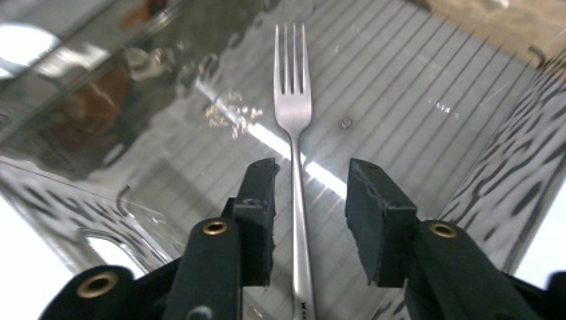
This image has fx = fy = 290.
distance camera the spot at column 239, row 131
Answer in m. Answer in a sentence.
The spot at column 239, row 131 is at a depth of 0.183 meters.

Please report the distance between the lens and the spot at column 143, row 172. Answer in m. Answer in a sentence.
The estimated depth of the spot at column 143, row 172 from the camera is 0.177 meters.

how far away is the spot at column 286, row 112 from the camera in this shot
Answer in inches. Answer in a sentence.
From where the picture was taken, the spot at column 286, row 112 is about 7.2 inches away.

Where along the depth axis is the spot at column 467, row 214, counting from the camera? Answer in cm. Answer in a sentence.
The spot at column 467, row 214 lies at roughly 13.2 centimeters from the camera.

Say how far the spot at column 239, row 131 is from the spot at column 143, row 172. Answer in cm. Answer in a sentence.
The real-world distance between the spot at column 239, row 131 and the spot at column 143, row 172 is approximately 6.4 centimeters.

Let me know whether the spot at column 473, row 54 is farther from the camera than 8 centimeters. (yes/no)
Yes

